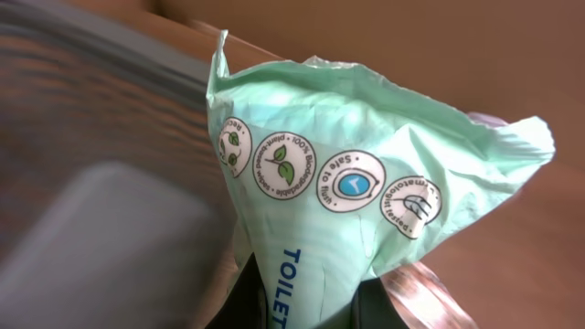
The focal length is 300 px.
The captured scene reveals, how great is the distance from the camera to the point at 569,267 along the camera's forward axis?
505 mm

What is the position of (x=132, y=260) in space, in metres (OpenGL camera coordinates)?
(-0.210, -0.123, -0.384)

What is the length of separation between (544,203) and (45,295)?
80.0 centimetres

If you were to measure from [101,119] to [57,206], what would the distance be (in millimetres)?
160

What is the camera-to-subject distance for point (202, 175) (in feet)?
1.547

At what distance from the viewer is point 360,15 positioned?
1.571ft

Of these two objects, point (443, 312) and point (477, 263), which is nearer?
point (443, 312)

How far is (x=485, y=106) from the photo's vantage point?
540mm

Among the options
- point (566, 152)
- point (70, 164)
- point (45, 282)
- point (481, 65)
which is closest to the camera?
point (45, 282)

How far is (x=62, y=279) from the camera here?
363 millimetres

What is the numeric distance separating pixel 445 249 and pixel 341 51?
393mm

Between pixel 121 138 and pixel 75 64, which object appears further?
pixel 75 64

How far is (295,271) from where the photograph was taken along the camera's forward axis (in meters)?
0.074

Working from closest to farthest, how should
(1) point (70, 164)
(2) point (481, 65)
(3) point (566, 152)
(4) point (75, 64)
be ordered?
(1) point (70, 164), (2) point (481, 65), (4) point (75, 64), (3) point (566, 152)

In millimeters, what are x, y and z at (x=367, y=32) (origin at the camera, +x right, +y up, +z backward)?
(125, 225, -500)

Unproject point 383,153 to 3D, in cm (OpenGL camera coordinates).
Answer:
(2.3, 0.3, -7.6)

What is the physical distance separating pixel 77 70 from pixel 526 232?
0.844m

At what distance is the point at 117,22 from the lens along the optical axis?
57.6 cm

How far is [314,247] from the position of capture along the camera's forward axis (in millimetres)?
74

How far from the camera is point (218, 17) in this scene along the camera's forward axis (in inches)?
23.38

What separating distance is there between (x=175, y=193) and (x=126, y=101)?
0.204 m

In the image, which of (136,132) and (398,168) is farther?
(136,132)

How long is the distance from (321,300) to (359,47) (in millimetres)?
532
